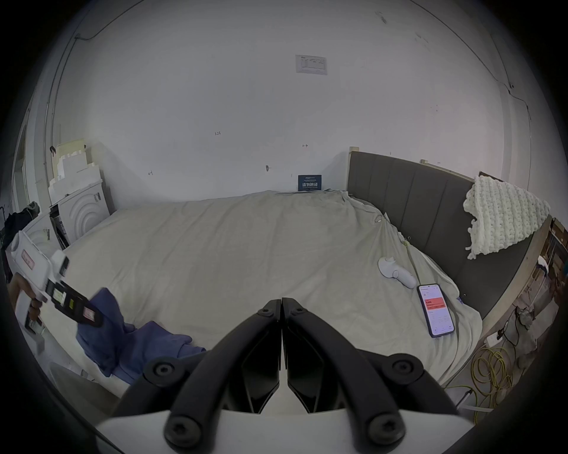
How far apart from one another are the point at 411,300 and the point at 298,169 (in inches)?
41.97

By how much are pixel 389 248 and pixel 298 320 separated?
0.56 meters

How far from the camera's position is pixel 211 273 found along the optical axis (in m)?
0.46

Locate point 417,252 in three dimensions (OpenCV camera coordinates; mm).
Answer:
(446, 84, 446)

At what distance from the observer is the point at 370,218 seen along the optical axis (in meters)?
0.71

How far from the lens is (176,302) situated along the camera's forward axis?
0.36 meters

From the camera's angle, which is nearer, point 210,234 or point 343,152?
point 210,234

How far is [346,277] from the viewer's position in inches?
16.80

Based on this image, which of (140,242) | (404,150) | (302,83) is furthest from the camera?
(404,150)

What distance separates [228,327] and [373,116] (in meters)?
1.51

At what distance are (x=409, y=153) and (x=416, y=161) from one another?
0.12 m

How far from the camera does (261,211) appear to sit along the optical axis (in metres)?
0.85

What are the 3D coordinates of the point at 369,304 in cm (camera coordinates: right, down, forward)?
(20.6, 18.8, 34.8)

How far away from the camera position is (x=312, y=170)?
3.885 feet

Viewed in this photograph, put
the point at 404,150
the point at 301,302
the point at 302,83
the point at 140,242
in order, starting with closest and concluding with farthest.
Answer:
the point at 301,302 → the point at 140,242 → the point at 302,83 → the point at 404,150

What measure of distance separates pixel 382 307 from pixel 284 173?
41.58 inches

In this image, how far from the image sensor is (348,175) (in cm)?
109.7

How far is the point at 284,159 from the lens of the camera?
1.13 meters

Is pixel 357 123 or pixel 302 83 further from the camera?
pixel 357 123

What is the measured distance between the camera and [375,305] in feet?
1.13

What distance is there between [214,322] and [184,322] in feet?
0.26

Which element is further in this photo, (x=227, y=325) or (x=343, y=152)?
(x=343, y=152)

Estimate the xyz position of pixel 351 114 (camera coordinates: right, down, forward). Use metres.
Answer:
(0.495, -0.832, 0.993)
